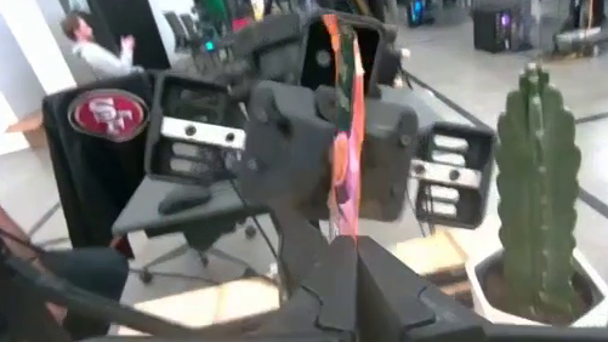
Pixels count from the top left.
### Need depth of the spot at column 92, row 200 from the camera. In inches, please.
62.5 in

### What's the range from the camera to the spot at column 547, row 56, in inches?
166.3 in

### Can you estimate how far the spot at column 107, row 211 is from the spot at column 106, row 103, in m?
0.435 m

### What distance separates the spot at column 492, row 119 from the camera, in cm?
307.3 cm

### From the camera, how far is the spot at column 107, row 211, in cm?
160.8 cm

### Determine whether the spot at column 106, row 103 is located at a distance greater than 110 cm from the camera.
yes

